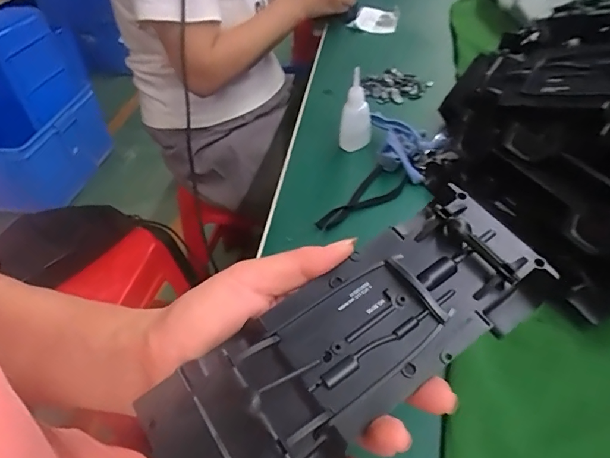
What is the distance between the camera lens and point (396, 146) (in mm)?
425

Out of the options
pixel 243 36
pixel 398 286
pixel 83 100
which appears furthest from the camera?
pixel 83 100

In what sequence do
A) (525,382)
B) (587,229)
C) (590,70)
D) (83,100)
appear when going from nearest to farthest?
(525,382) < (587,229) < (590,70) < (83,100)

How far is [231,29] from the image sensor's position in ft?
2.21

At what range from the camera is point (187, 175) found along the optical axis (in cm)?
82.2

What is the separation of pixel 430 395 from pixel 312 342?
5.5 cm

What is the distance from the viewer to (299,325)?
7.96 inches

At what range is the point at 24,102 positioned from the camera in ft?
4.71

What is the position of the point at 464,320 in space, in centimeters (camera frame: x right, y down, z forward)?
(7.4, 4.2, 20.0)

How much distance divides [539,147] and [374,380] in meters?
0.27

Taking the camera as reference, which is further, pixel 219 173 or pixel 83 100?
pixel 83 100

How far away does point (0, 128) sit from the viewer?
1666 millimetres

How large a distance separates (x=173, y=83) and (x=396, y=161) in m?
0.48

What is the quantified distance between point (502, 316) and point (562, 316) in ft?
0.38

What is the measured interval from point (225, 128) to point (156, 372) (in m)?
0.64

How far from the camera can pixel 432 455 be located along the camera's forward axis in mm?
239

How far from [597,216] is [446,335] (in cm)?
18.6

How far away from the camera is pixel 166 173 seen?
1.72m

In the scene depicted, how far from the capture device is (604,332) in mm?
287

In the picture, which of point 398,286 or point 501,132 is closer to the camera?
point 398,286

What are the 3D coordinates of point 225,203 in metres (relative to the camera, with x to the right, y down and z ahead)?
(-0.150, -0.048, 0.817)

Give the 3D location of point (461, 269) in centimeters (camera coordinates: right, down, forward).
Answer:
(7.7, 2.0, 21.4)

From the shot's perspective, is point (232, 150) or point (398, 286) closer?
point (398, 286)
